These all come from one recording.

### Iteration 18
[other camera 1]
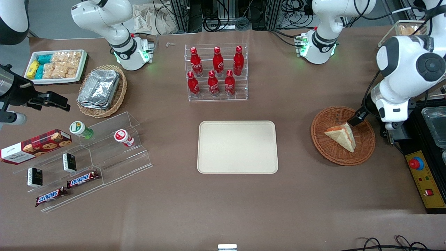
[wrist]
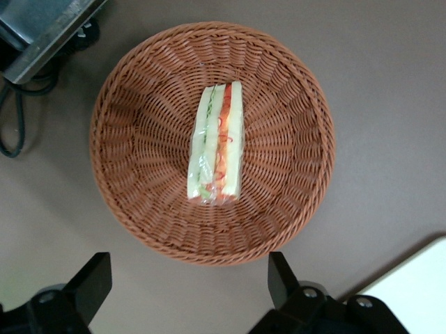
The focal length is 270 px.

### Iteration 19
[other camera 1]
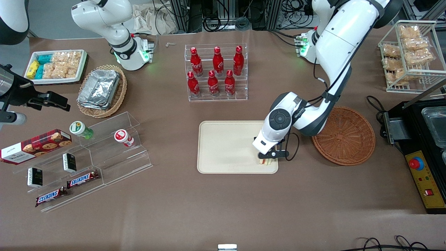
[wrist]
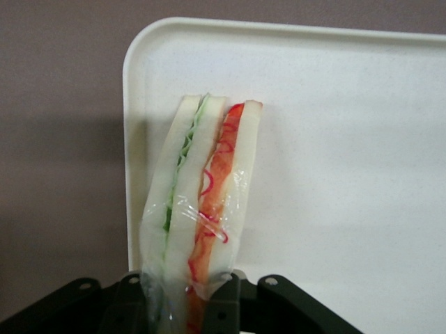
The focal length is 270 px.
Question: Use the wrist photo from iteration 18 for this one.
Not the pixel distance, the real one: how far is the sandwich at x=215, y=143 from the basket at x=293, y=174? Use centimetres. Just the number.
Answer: 13.6

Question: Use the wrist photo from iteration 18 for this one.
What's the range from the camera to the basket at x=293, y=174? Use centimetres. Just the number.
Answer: 36.0

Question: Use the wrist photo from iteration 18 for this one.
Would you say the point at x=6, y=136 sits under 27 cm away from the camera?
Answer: Nope.

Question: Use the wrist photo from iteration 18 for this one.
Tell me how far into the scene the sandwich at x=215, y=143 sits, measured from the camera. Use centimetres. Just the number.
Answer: 27.3

